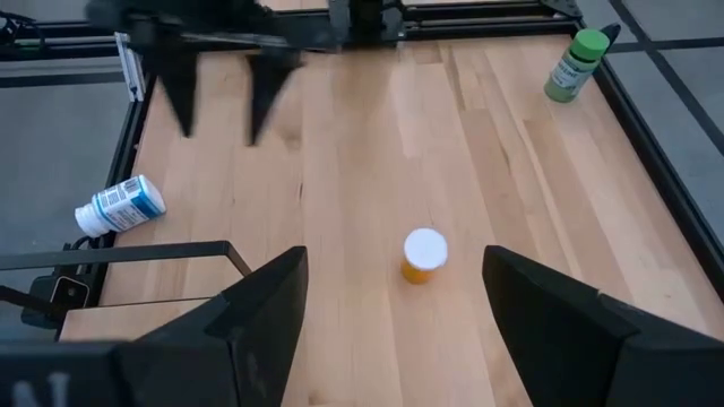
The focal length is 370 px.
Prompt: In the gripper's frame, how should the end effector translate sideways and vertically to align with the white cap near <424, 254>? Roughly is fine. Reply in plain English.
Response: It's 5 cm right and 13 cm down in the gripper's frame.

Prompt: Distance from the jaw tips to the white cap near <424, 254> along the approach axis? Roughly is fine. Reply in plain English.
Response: 23 cm along the approach axis.

